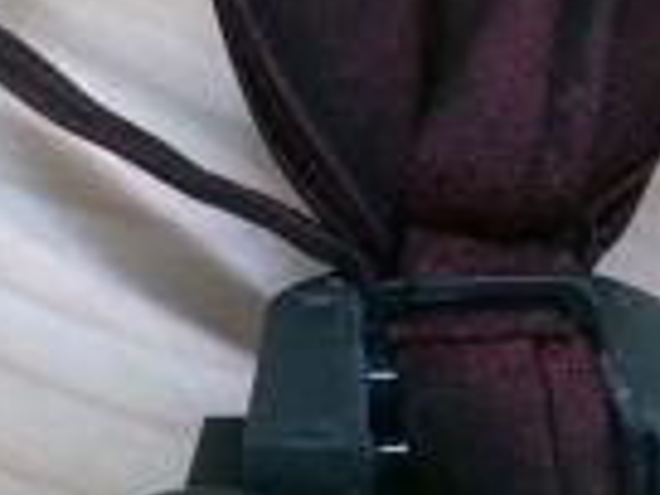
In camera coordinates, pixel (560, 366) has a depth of 0.090 m.
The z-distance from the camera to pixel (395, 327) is 0.095 m.
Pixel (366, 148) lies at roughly 0.104 m from the camera.
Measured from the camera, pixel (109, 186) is 0.136 m away.
